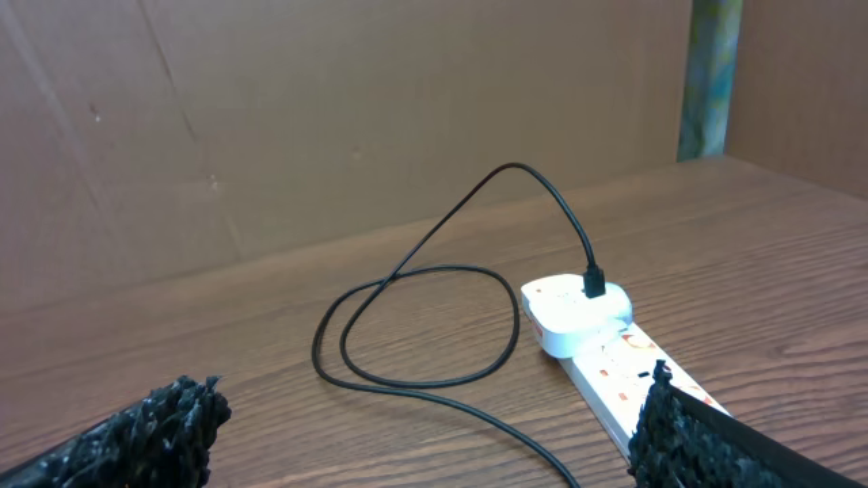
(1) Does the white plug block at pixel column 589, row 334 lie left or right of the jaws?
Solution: right
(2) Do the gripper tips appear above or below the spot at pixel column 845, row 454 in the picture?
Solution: above
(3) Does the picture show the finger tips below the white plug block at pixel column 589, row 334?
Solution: yes
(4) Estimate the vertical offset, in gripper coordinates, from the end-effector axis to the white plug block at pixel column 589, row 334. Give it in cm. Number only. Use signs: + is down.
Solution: 11.5
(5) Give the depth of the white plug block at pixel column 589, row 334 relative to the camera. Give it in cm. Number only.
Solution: 30.6
